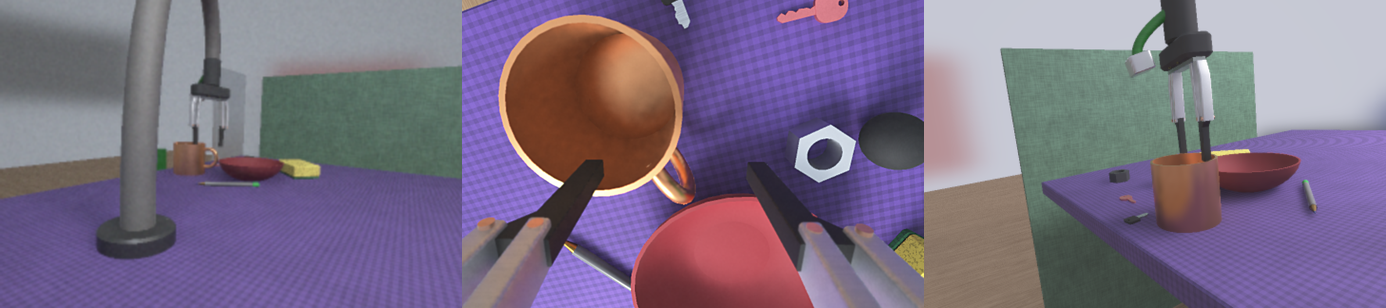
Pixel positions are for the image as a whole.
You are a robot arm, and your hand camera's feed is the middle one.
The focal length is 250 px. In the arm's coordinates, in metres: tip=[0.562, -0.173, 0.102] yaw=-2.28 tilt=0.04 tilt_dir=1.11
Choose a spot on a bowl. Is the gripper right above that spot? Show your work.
Bowl: pixel (717, 260)
Going straight down, the gripper lands at: (679, 127)
Offset right in the image ~ 0.036 m
Offset up in the image ~ -0.123 m
Image right, in the arm's axes = (cos(yaw), sin(yaw)) = (cos(-2.28), sin(-2.28)) = (-0.651, -0.759)
Image up, in the arm's axes = (-sin(yaw), cos(yaw)) = (0.759, -0.651)
Move = offset right * image right + offset up * image up = 0.036 * (-0.651, -0.759) + (-0.123) * (0.759, -0.651) = (-0.117, 0.053) m
New position = tip + move = (0.562, -0.173) + (-0.117, 0.053) = (0.445, -0.120) m
Distance to move = sqrt((-0.117)**2 + 0.053**2) = 0.128 m
Lined up (within 0.02 m)? 0.128 >= 0.02, so no
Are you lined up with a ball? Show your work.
Ball: pixel (894, 141)
Going straight down, the gripper lands at: (679, 127)
Offset right in the image ~ 0.137 m
Offset up in the image ~ 0.006 m (as if seen from straight overhead; perspective puts the point's pixel below the landing spot)
Image right, in the arm's axes = (cos(yaw), sin(yaw)) = (cos(-2.28), sin(-2.28)) = (-0.651, -0.759)
Image up, in the arm's axes = (-sin(yaw), cos(yaw)) = (0.759, -0.651)
Move = offset right * image right + offset up * image up = 0.137 * (-0.651, -0.759) + 0.006 * (0.759, -0.651) = (-0.085, -0.108) m
New position = tip + move = (0.562, -0.173) + (-0.085, -0.108) = (0.477, -0.281) m
Distance to move = sqrt((-0.085)**2 + (-0.108)**2) = 0.137 m
Lined up (within 0.02 m)? 0.137 >= 0.02, so no
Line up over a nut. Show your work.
Nut: pixel (829, 157)
Going straight down, the gripper lands at: (679, 127)
Offset right in the image ~ 0.115 m
Offset up in the image ~ -0.017 m
Image right, in the arm's axes = (cos(yaw), sin(yaw)) = (cos(-2.28), sin(-2.28)) = (-0.651, -0.759)
Image up, in the arm's axes = (-sin(yaw), cos(yaw)) = (0.759, -0.651)
Move = offset right * image right + offset up * image up = 0.115 * (-0.651, -0.759) + (-0.017) * (0.759, -0.651) = (-0.088, -0.076) m
New position = tip + move = (0.562, -0.173) + (-0.088, -0.076) = (0.474, -0.249) m
Distance to move = sqrt((-0.088)**2 + (-0.076)**2) = 0.116 m
Already lined up (within 0.02 m)? 0.116 >= 0.02, so no
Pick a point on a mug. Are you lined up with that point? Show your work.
Mug: pixel (596, 105)
Going straight down, the gripper lands at: (679, 127)
Offset right in the image ~ -0.064 m
Offset up in the image ~ 0.018 m
Image right, in the arm's axes = (cos(yaw), sin(yaw)) = (cos(-2.28), sin(-2.28)) = (-0.651, -0.759)
Image up, in the arm's axes = (-sin(yaw), cos(yaw)) = (0.759, -0.651)
Move = offset right * image right + offset up * image up = -0.064 * (-0.651, -0.759) + 0.018 * (0.759, -0.651) = (0.055, 0.037) m
New position = tip + move = (0.562, -0.173) + (0.055, 0.037) = (0.617, -0.136) m
Distance to move = sqrt(0.055**2 + 0.037**2) = 0.066 m
Lined up (within 0.02 m)? 0.066 >= 0.02, so no
